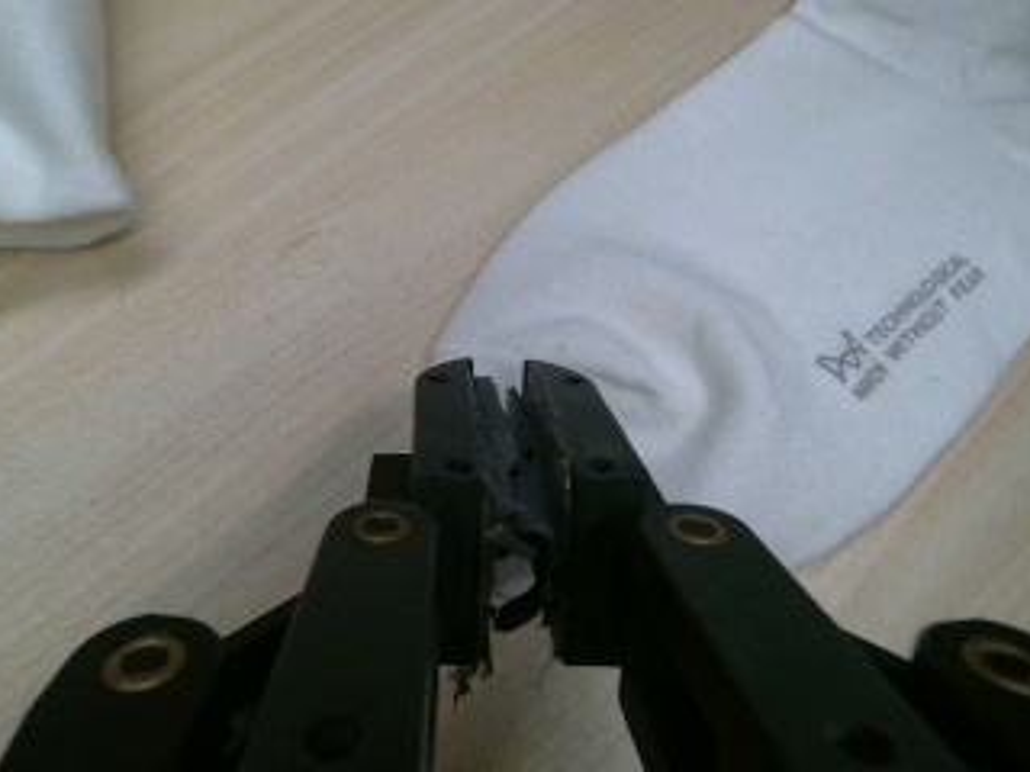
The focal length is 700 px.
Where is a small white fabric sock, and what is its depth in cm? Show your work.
Position in the image: (796, 268)
Opposite edges: (663, 109), (980, 397)
Apparent span = sqrt((980 - 663)**2 + (397 - 109)**2) = 428 px
Actual span ~ 8.1 cm
Depth = focal length * actual span / apparent span = 700 * 8.1 / 428 = 13.2 cm
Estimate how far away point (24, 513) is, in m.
0.11
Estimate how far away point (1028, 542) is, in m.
0.12
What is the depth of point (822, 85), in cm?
15.2
